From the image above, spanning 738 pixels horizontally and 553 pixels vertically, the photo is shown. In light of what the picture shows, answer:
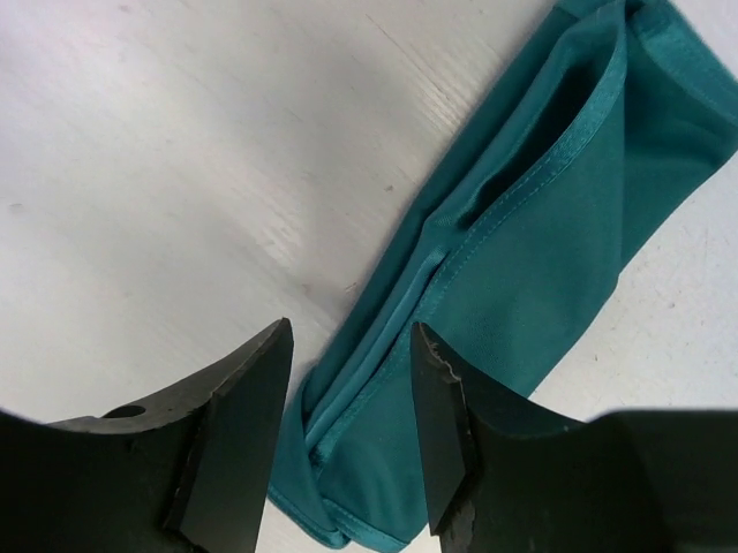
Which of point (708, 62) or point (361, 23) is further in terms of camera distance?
point (361, 23)

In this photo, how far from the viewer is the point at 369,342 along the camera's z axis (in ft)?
0.621

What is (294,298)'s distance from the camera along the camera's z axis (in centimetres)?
19.7

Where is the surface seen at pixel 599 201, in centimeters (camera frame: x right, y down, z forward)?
(7.9, -2.8, 15.4)

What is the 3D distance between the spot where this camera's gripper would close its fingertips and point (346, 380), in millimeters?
52

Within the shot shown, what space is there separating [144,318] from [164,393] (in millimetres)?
131

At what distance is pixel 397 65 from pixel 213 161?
79mm

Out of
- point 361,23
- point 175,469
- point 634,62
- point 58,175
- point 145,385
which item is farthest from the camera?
point 145,385

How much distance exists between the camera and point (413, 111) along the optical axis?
0.555 ft

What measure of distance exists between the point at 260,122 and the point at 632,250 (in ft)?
0.508

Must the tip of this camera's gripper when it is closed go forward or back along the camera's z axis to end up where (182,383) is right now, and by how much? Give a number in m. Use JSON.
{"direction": "back", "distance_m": 0.057}

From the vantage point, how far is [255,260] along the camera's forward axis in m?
0.191

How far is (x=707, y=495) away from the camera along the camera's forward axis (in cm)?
2.9

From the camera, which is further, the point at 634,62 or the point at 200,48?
the point at 200,48

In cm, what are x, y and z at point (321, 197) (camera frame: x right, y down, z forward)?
(-1.9, -3.4, 18.1)

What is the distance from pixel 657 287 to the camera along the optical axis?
0.623 feet

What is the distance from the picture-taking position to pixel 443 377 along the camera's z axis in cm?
9.5

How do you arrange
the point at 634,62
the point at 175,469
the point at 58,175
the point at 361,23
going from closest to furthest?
the point at 175,469
the point at 634,62
the point at 361,23
the point at 58,175

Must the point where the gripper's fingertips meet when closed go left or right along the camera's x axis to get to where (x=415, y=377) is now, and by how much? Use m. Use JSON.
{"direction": "right", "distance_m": 0.021}

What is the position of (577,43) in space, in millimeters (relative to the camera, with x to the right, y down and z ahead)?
(62, -72, 133)

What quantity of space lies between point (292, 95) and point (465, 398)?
133 millimetres

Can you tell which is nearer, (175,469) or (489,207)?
(175,469)

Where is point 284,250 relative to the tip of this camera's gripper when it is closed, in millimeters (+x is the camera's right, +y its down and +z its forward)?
(-29, -30, 40)

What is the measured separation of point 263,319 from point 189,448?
0.445 feet

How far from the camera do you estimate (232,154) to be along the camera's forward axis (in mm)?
176

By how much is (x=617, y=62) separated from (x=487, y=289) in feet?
0.283

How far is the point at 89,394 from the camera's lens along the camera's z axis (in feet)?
0.711
